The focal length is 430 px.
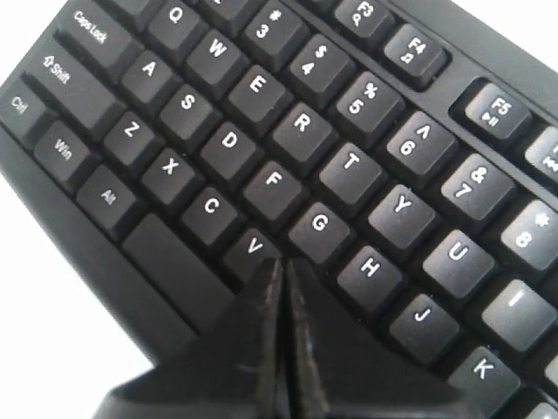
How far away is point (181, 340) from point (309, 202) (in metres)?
0.06

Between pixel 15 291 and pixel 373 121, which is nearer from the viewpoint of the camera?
pixel 373 121

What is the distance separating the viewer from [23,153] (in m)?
0.16

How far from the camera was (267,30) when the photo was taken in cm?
13.5

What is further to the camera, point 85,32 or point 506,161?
point 85,32

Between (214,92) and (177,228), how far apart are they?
4.5cm

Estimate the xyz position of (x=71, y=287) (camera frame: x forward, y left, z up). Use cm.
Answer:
(16.2, 7.8, -3.6)

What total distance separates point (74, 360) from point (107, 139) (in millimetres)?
82

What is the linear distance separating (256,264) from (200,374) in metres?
0.07

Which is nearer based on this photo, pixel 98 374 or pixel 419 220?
pixel 419 220

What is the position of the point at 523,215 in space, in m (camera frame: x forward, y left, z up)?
(0.115, -0.065, -0.006)

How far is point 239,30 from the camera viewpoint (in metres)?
0.14

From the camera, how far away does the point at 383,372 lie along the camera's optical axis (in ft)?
0.20

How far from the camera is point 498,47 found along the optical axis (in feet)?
0.40

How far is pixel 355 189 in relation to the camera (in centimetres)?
12.5

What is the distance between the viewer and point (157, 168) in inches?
5.50

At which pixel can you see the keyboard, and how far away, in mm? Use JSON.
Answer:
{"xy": [262, 96], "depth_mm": 134}

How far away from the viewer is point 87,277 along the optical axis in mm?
149
